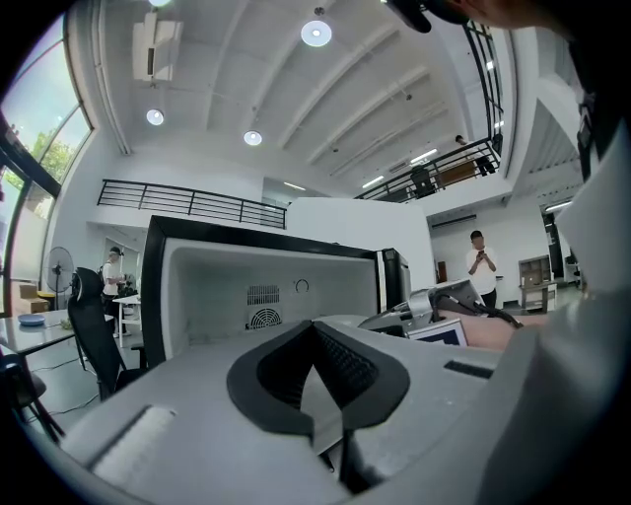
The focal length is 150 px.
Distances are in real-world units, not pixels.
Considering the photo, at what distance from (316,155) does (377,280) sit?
5.992m

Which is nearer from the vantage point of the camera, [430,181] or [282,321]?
[282,321]

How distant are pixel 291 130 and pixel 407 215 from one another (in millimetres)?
4373

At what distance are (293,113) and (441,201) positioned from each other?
181.68 inches

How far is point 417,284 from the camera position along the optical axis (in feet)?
5.879

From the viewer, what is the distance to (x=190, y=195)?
10.130ft

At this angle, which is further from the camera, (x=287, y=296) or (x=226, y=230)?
(x=287, y=296)

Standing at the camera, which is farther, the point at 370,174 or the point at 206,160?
the point at 370,174

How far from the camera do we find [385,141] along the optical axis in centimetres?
423.6

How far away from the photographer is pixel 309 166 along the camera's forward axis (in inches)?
221.11

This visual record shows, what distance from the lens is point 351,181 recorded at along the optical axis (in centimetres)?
650.8

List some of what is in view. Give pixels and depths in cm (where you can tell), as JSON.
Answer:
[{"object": "fridge", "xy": [228, 287], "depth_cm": 31.4}, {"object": "person", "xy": [480, 267]}]

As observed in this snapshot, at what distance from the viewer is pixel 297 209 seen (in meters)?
4.376

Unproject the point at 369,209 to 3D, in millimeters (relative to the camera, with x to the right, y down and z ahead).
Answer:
(971, -746, 2545)

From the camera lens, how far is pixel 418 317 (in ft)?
0.513

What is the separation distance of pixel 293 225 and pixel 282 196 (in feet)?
4.890

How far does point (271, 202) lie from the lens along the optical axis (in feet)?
16.037

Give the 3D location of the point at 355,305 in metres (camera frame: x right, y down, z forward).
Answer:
(0.104, 0.142, 0.367)
